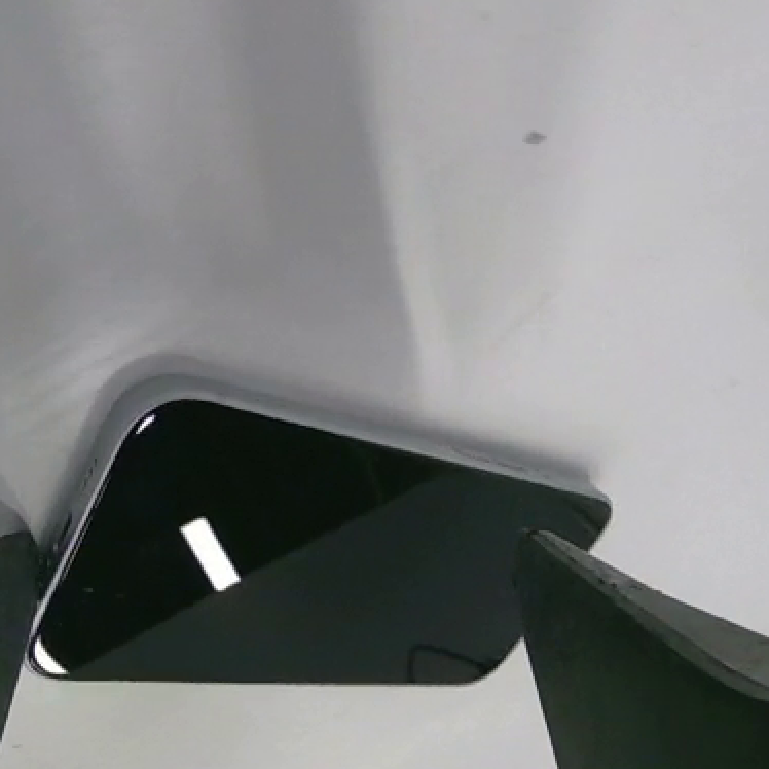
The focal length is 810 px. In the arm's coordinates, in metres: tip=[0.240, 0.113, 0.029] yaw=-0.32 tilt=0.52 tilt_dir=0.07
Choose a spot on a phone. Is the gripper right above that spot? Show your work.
Phone: at (297, 545)
Going straight down, the gripper lands at: (237, 499)
Error right in the picture ≈ 0.012 m
Error up in the picture ≈ -0.018 m
Picture right, in the arm's axes = (cos(yaw), sin(yaw)) = (cos(-0.32), sin(-0.32)) = (0.949, -0.315)
Picture up, in the arm's axes = (-sin(yaw), cos(yaw)) = (0.315, 0.949)
Move = error right × picture right + error up × picture up = 0.012 × (0.949, -0.315) + (-0.018) × (0.315, 0.949) = (0.006, -0.021) m
New position = tip + move = (0.240, 0.113) + (0.006, -0.021) = (0.246, 0.092) m
Length of the move = √(0.006² + (-0.021)²) = 0.022 m
Lined up (within 0.02 m)? 0.022 ≥ 0.02, so no
